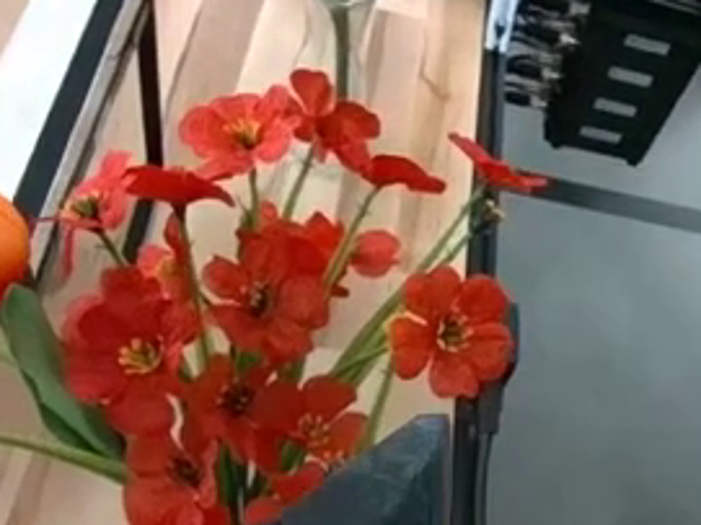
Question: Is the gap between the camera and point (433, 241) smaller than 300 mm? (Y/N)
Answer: N

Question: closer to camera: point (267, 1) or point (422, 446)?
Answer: point (422, 446)

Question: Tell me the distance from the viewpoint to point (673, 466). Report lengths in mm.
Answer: 1419

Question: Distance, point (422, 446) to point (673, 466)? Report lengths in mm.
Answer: 1485

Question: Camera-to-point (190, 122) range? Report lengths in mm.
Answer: 254

